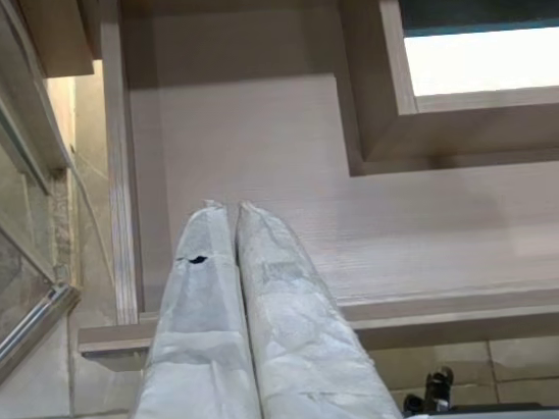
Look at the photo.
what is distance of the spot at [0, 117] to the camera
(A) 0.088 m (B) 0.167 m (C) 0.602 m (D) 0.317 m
C

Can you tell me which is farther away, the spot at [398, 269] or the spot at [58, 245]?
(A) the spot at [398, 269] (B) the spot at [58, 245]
B

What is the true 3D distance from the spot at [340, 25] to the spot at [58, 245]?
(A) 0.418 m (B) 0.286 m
A

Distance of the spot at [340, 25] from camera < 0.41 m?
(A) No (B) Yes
A

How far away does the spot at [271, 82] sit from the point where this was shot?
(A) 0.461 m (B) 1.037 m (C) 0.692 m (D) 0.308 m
C

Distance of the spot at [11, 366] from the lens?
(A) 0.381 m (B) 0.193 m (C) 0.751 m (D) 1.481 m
C

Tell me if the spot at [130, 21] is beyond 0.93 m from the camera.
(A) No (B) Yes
A

